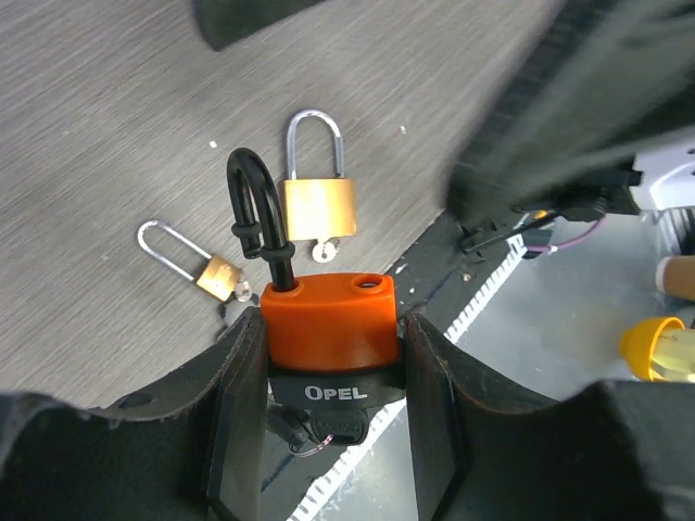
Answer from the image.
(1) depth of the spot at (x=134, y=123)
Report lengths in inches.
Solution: 11.7 inches
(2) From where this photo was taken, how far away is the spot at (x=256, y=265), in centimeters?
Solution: 35.5 centimeters
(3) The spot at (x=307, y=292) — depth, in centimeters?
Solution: 13.1 centimeters
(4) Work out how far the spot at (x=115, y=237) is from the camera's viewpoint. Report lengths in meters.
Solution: 0.299 meters
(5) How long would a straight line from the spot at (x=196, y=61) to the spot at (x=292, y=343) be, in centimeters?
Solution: 27.4 centimeters
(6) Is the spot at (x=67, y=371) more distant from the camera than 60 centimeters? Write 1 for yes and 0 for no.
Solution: 0
